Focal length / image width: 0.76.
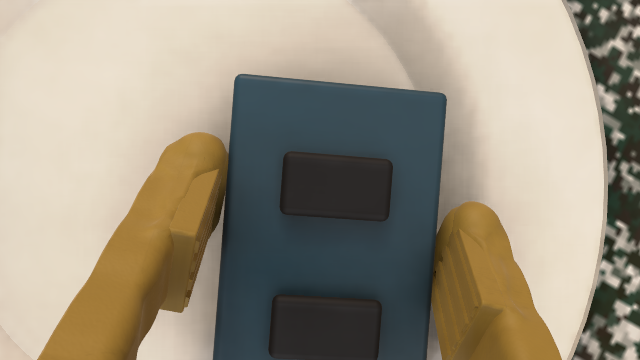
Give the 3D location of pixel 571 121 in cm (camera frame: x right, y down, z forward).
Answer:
(8.2, -1.9, 15.9)

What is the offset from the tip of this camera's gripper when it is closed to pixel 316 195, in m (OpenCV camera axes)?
(-0.004, -0.006, -0.015)

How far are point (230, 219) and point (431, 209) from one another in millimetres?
52

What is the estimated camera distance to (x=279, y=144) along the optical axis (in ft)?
0.406

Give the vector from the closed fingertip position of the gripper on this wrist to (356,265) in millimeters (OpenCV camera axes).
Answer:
(6, 12, -10)

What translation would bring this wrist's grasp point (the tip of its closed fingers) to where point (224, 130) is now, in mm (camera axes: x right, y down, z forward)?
(-34, -26, 24)

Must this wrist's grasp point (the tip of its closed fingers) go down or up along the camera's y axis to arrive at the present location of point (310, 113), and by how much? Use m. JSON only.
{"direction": "up", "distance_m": 0.027}

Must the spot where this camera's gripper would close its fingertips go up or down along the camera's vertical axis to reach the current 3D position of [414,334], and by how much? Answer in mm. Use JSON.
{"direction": "down", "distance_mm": 30}

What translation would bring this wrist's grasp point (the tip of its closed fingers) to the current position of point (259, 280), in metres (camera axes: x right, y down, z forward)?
(-0.018, 0.015, -0.012)

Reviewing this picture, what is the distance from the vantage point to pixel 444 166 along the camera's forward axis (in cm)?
16.4

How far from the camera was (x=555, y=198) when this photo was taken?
0.158 m

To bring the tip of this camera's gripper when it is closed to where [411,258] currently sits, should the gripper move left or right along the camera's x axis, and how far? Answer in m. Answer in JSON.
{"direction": "right", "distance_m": 0.021}

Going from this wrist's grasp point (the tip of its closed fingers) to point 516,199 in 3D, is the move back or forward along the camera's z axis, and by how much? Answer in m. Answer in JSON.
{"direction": "forward", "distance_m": 0.022}

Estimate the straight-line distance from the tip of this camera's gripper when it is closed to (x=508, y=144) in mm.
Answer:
66

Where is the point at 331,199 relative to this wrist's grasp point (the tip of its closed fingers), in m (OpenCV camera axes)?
(0.000, -0.005, -0.014)

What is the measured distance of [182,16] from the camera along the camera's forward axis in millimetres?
158

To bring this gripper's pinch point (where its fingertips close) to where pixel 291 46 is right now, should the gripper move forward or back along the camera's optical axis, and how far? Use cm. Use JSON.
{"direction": "forward", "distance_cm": 2.7}

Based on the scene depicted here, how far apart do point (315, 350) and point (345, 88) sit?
0.218ft

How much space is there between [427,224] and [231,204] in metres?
0.051

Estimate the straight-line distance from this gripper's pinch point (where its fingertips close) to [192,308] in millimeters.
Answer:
58
